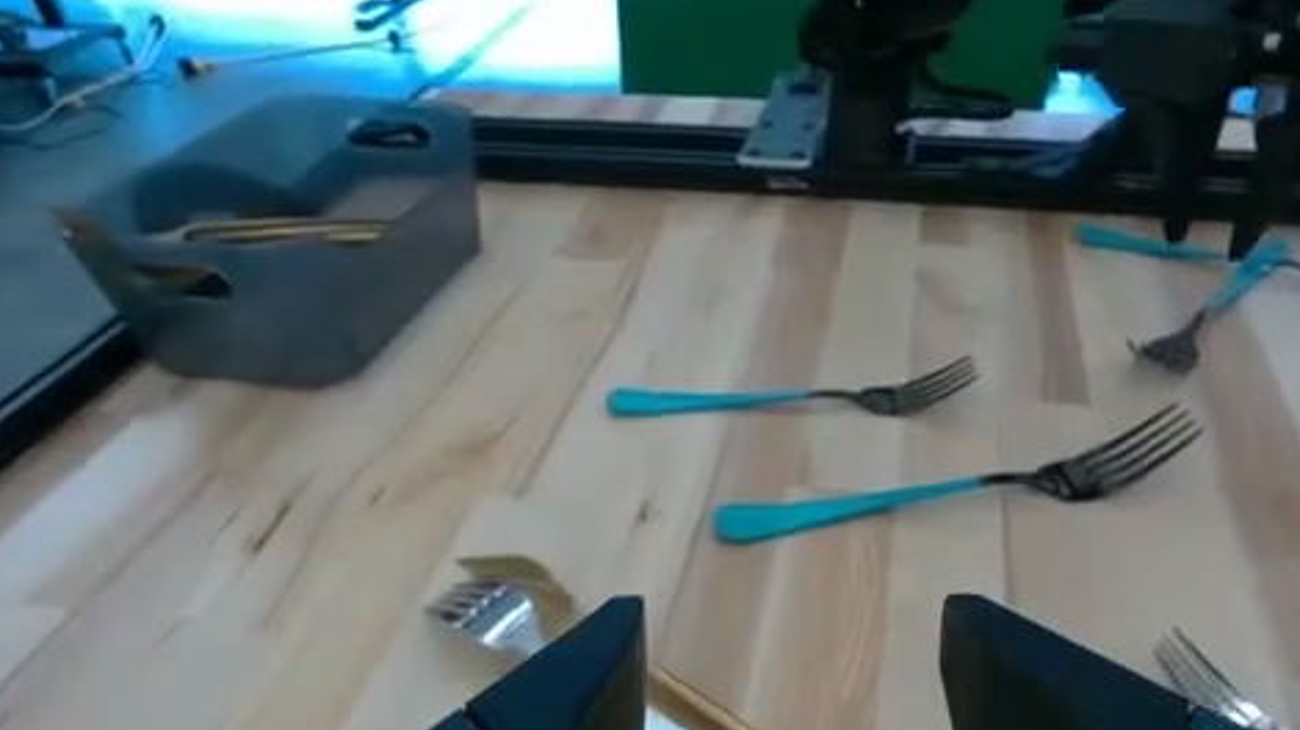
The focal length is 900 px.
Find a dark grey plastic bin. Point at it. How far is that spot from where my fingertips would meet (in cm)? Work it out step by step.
Where the fingertips would meet: pixel (797, 638), depth ≈ 11.0 cm
Dark grey plastic bin: pixel (322, 156), depth ≈ 57.9 cm
Forward = object depth - fingertip depth = 57.9 - 11.0 = 46.9 cm
Right of the fingertips ≈ -26.5 cm
Down from the fingertips ≈ -23.0 cm
Straight-line distance = √(forward² + right² + down²) = √(46.9² + (-26.5)² + (-23.0)²) = 58.6 cm
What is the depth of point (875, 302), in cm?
49.7
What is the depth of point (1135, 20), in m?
0.348
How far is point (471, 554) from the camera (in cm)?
36.0
